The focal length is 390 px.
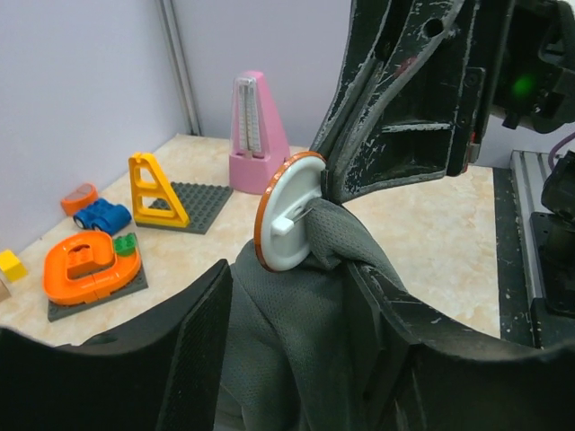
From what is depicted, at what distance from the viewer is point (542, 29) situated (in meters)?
0.239

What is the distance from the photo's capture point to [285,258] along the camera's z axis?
12.8cm

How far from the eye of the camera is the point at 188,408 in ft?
0.273

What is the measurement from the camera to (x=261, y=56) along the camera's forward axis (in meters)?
0.831

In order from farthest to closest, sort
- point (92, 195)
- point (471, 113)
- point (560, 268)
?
point (92, 195), point (560, 268), point (471, 113)

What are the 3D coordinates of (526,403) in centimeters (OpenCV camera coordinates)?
(2.5, 2.0, 4.1)

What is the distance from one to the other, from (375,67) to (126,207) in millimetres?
595

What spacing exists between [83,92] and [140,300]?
1.353 ft

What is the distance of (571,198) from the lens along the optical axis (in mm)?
428

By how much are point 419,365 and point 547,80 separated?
0.259 m

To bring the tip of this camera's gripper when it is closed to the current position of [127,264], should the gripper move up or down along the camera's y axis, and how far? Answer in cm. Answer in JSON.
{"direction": "down", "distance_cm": 5.0}

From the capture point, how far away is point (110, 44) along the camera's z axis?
736mm

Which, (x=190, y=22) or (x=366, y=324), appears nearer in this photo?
(x=366, y=324)

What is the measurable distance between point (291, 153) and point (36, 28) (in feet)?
1.584

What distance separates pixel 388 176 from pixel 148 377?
0.427 feet

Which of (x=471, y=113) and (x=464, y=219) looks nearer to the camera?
(x=471, y=113)

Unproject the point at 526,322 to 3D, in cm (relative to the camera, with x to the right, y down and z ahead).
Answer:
(28.4, 12.8, 45.5)

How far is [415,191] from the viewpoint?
0.677 metres

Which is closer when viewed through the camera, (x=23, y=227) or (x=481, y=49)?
(x=481, y=49)

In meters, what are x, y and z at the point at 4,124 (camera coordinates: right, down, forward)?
(-0.425, -0.137, 0.580)

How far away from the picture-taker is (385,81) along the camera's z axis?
0.146 m

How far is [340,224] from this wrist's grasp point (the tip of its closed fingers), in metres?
0.030

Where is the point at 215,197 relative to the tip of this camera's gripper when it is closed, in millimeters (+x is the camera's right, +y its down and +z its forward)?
(-131, -51, 550)

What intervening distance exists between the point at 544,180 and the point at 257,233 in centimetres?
71.1

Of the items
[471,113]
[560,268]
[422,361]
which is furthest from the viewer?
[560,268]

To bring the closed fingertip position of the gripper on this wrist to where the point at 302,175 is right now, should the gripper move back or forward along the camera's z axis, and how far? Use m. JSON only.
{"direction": "back", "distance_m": 0.022}

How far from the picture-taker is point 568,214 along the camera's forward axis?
0.440 m
